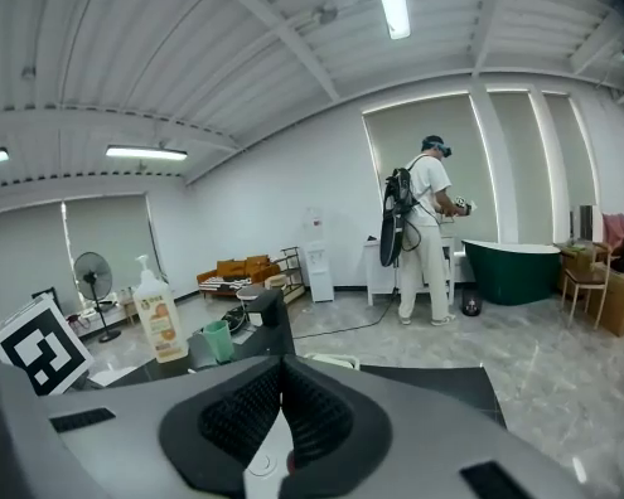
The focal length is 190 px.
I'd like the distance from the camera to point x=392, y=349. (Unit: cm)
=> Roughly 150.9 centimetres.
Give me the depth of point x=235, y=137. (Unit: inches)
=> 123.1 inches or so.
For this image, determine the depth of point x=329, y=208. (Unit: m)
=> 2.990 metres.
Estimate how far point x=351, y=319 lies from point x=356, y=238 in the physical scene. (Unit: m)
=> Just about 1.249 metres.
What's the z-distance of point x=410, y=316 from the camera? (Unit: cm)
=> It's roughly 196.6 centimetres from the lens.
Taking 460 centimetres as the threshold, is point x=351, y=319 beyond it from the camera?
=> nope
